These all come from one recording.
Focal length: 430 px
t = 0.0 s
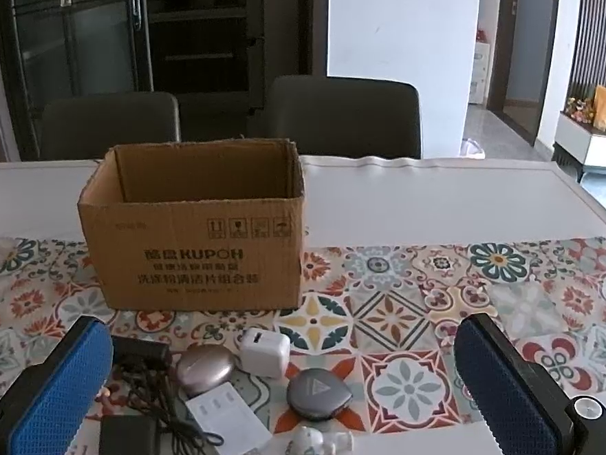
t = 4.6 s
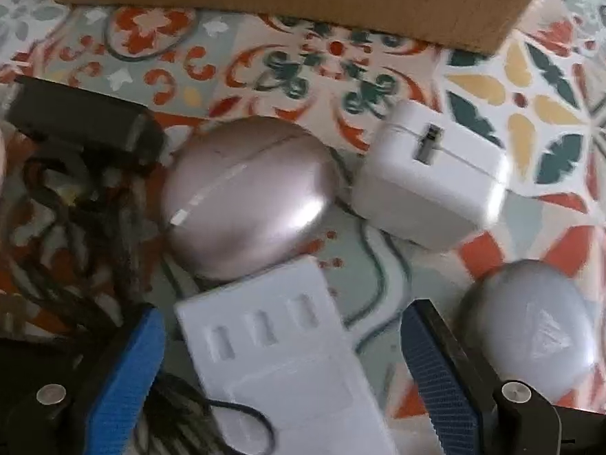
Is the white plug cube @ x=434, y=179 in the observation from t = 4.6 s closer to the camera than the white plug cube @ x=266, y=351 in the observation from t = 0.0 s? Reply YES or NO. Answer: YES
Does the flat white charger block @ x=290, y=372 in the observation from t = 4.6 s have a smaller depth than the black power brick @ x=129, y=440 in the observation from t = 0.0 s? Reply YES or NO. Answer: YES
